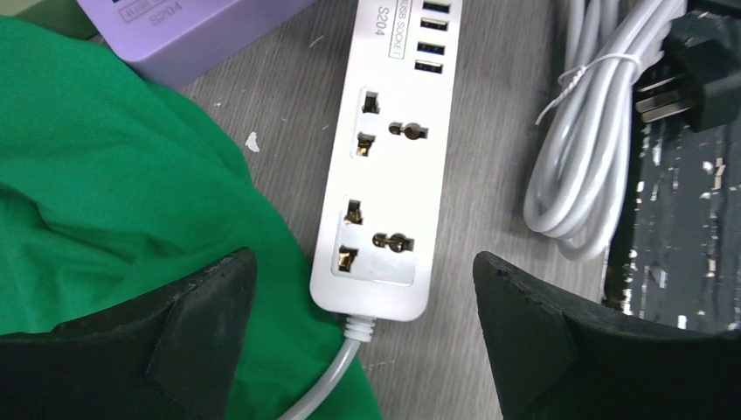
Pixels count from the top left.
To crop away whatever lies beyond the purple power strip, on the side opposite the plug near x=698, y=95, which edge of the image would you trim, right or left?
left
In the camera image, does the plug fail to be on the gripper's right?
no
